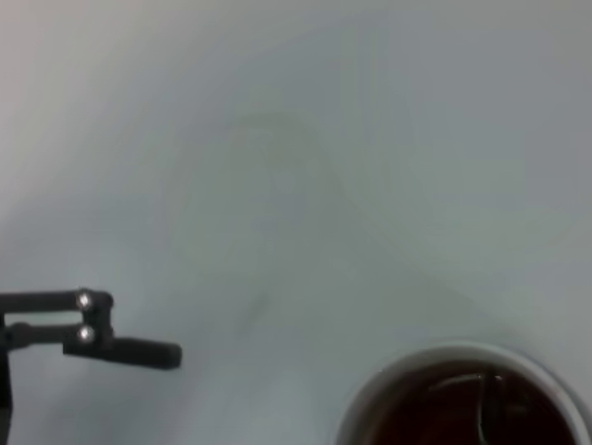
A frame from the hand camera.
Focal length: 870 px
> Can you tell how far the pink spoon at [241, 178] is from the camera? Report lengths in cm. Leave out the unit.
Not in view
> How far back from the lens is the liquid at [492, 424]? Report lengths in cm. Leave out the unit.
32
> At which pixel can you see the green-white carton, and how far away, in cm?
Green-white carton not found
